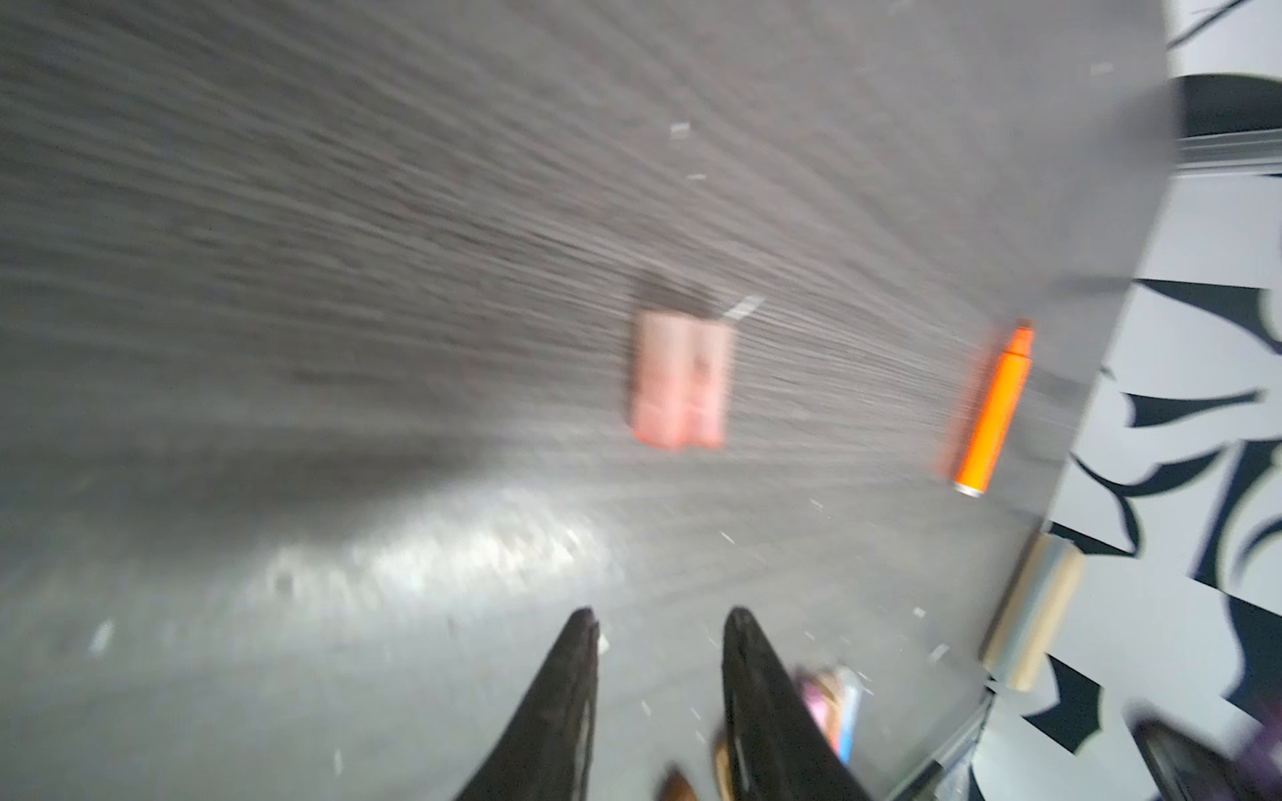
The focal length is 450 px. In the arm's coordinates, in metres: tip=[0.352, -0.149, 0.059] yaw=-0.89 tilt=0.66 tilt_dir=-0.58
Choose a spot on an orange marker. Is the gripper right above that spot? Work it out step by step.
Orange marker: pixel (1012, 365)
Spot straight below the gripper: (554, 529)
Error right in the image ≈ 0.336 m
Error up in the image ≈ 0.000 m
Image right, in the arm's axes = (cos(yaw), sin(yaw)) = (cos(-0.89), sin(-0.89)) = (0.629, -0.777)
Image up, in the arm's axes = (-sin(yaw), cos(yaw)) = (0.777, 0.629)
Move = error right × image right + error up × image up = 0.336 × (0.629, -0.777) + 0.000 × (0.777, 0.629) = (0.211, -0.261) m
New position = tip + move = (0.352, -0.149) + (0.211, -0.261) = (0.563, -0.410) m
Distance to move = √(0.211² + (-0.261)²) = 0.336 m
Lined up (within 0.02 m)? 0.336 ≥ 0.02, so no
